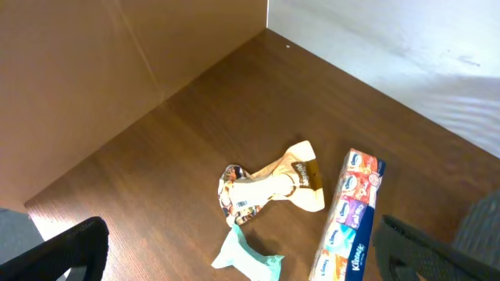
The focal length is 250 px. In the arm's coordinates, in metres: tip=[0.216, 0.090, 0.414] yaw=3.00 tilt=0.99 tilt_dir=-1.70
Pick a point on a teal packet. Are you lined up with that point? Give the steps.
Teal packet: pixel (259, 266)
Where the gripper would land if it went straight down: (254, 278)
Offset right in the image ~ 0.011 m
Offset up in the image ~ 0.017 m
Image right, in the arm's axes = (cos(yaw), sin(yaw)) = (cos(3.00), sin(3.00)) = (-0.990, 0.141)
Image up, in the arm's axes = (-sin(yaw), cos(yaw)) = (-0.141, -0.990)
Move = offset right * image right + offset up * image up = 0.011 * (-0.990, 0.141) + 0.017 * (-0.141, -0.990) = (-0.013, -0.015) m
Goal = tip + move = (0.216, 0.090) + (-0.013, -0.015) = (0.203, 0.075) m
Distance to move = sqrt((-0.013)**2 + (-0.015)**2) = 0.01985 m
Lined up (within 0.02 m)? 0.01985 < 0.02, so yes
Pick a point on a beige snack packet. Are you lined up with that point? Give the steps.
Beige snack packet: pixel (287, 180)
Where the gripper would land if it went straight down: (254, 278)
Offset right in the image ~ 0.068 m
Offset up in the image ~ 0.175 m
Image right, in the arm's axes = (cos(yaw), sin(yaw)) = (cos(3.00), sin(3.00)) = (-0.990, 0.141)
Image up, in the arm's axes = (-sin(yaw), cos(yaw)) = (-0.141, -0.990)
Move = offset right * image right + offset up * image up = 0.068 * (-0.990, 0.141) + 0.175 * (-0.141, -0.990) = (-0.092, -0.164) m
Goal = tip + move = (0.216, 0.090) + (-0.092, -0.164) = (0.124, -0.074) m
Distance to move = sqrt((-0.092)**2 + (-0.164)**2) = 0.188 m
Lined up (within 0.02 m)? 0.188 >= 0.02, so no
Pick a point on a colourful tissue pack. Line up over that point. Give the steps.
Colourful tissue pack: pixel (342, 249)
Where the gripper would land if it went straight down: (254, 278)
Offset right in the image ~ 0.153 m
Offset up in the image ~ 0.042 m
Image right, in the arm's axes = (cos(yaw), sin(yaw)) = (cos(3.00), sin(3.00)) = (-0.990, 0.141)
Image up, in the arm's axes = (-sin(yaw), cos(yaw)) = (-0.141, -0.990)
Move = offset right * image right + offset up * image up = 0.153 * (-0.990, 0.141) + 0.042 * (-0.141, -0.990) = (-0.157, -0.020) m
Goal = tip + move = (0.216, 0.090) + (-0.157, -0.020) = (0.059, 0.070) m
Distance to move = sqrt((-0.157)**2 + (-0.020)**2) = 0.158 m
Lined up before the move (within 0.02 m)? 0.158 >= 0.02, so no
